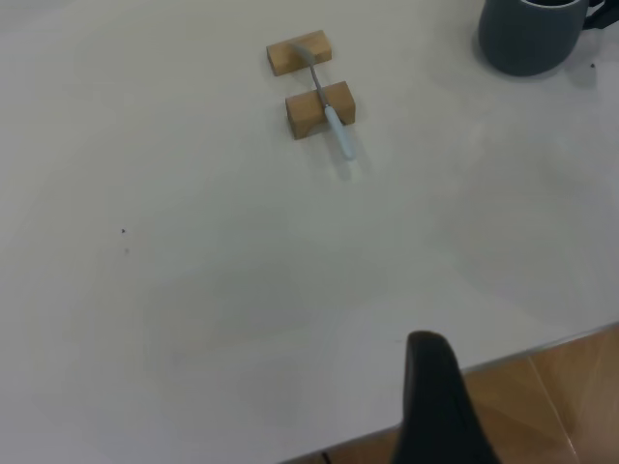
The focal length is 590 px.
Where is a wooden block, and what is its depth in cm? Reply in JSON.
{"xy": [284, 60], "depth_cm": 57.3}
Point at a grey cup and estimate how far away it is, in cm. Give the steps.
Position in the image: (527, 36)
Edges: (479, 38), (576, 38)
Size in the image = 576 − 479 = 97 px
Real size ≈ 8.5 cm
Depth = focal length × real size / size in the image = 590 × 8.5 / 97 = 51.7 cm
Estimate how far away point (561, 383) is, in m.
1.238
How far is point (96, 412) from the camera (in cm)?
45.6
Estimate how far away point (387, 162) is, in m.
0.535
